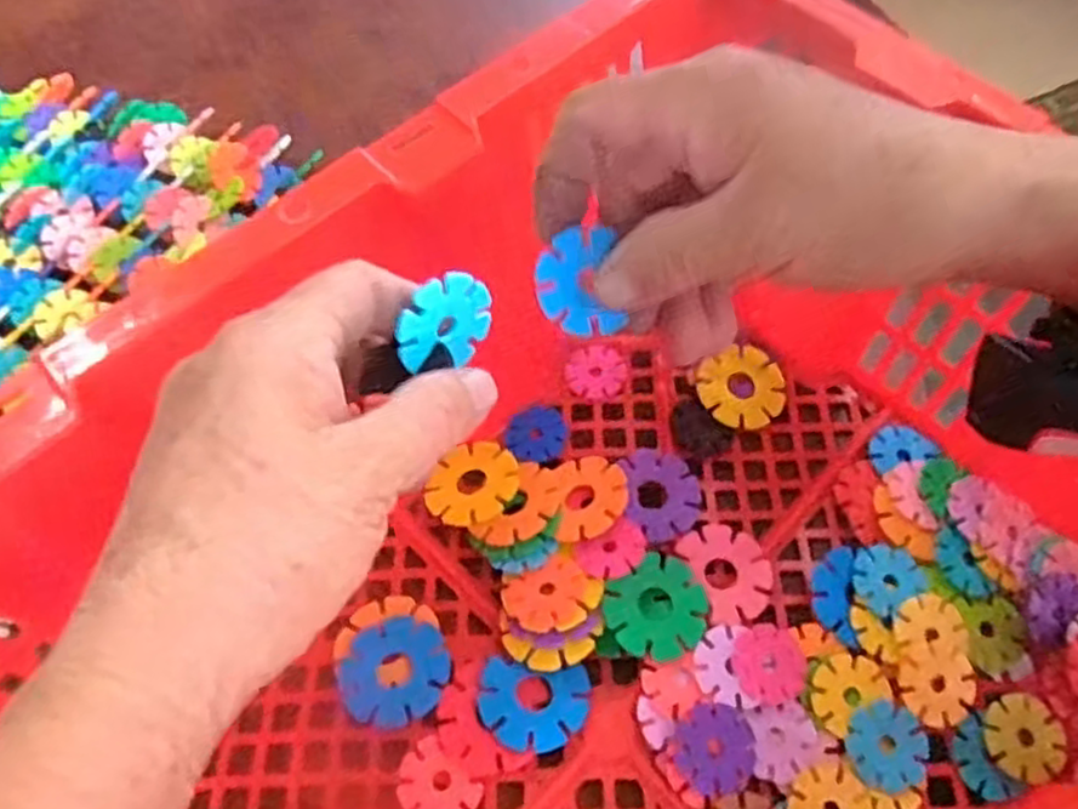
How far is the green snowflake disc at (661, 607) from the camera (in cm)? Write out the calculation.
Edge pixels: (615, 641), (697, 581)
Actual span ≈ 4.2 cm
Span in pixels = √((697 - 615)² + (641 - 581)²) = 102 px
Focal length ≈ 870 px
Distance = focal length × actual span / span in pixels = 870 × 4.2 / 102 = 35.8 cm
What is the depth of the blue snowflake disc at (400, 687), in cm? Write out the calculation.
Edge pixels: (335, 670), (451, 670)
Actual span ≈ 4.7 cm
Span in pixels = 451 - 335 = 116 px
Distance = focal length × actual span / span in pixels = 870 × 4.7 / 116 = 35.2 cm
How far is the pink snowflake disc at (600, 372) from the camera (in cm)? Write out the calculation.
Edge pixels: (564, 372), (628, 372)
Actual span ≈ 3.2 cm
Span in pixels = 628 - 564 = 64 px
Distance = focal length × actual span / span in pixels = 870 × 3.2 / 64 = 43.5 cm
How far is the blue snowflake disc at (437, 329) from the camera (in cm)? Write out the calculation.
Edge pixels: (449, 271), (449, 367)
Actual span ≈ 2.8 cm
Span in pixels = 367 - 271 = 96 px
Distance = focal length × actual span / span in pixels = 870 × 2.8 / 96 = 25.4 cm
